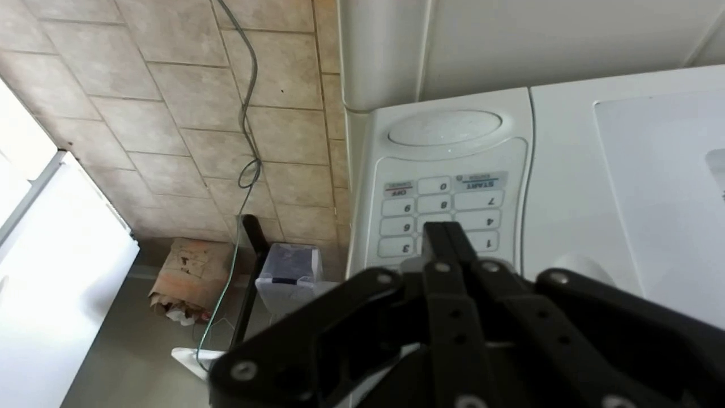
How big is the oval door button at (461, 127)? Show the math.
Actual size ≈ 6.3 cm
Opposite edges: (390, 131), (500, 125)
Size in pixels = √((500 - 390)² + (131 - 125)²) = 110 px
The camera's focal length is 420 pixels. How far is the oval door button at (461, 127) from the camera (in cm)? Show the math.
Depth = focal length × actual size / size in pixels = 420 × 6.3 / 110 = 24.1 cm
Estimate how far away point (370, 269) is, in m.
0.12
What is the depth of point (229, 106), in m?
1.59
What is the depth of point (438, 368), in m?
0.08
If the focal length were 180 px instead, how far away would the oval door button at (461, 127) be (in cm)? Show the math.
Depth = focal length × actual size / size in pixels = 180 × 6.3 / 110 = 10.3 cm
